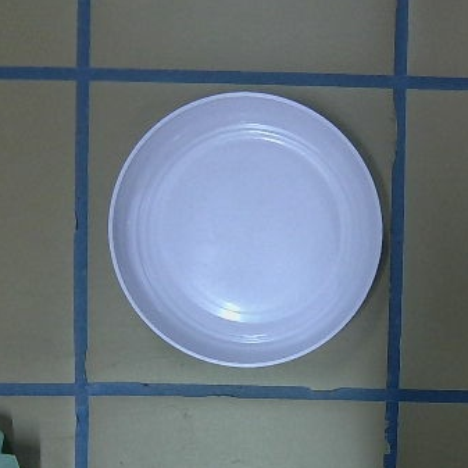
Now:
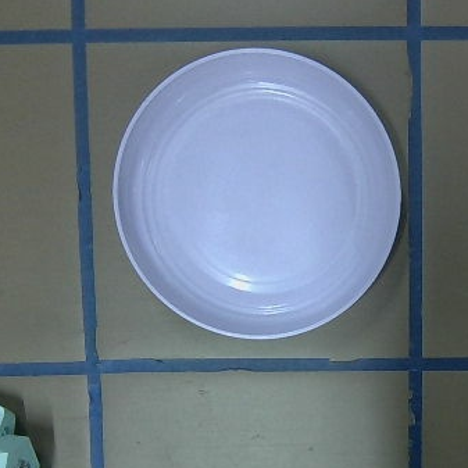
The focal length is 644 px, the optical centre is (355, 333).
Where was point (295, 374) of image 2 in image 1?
[276, 401]
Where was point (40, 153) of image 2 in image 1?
[41, 182]
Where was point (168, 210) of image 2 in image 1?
[160, 241]
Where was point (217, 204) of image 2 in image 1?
[207, 237]
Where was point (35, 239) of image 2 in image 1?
[31, 264]
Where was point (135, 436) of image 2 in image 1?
[119, 457]
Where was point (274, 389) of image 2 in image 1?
[255, 415]
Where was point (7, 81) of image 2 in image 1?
[12, 114]
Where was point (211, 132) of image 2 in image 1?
[204, 169]
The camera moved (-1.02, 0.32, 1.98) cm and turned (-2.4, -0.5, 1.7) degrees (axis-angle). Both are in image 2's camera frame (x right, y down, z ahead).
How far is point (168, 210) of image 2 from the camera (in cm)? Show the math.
Same point in image 1: (160, 241)
Lens distortion: small
Corrected for the turn = (160, 241) rotated by (2.4, 0.5, -1.7) degrees = (162, 219)
Disparity in y = 219 − 210 = 9 px, too small to triangulate
Depth by eye ≈ 46.1 cm
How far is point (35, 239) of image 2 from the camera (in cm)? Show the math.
Same point in image 1: (31, 264)
Lens distortion: small
Corrected for the turn = (31, 264) rotated by (2.4, 0.5, -1.7) degrees = (34, 247)
Disparity in y = 247 − 239 = 8 px, too small to triangulate
Depth by eye ≈ 47.8 cm
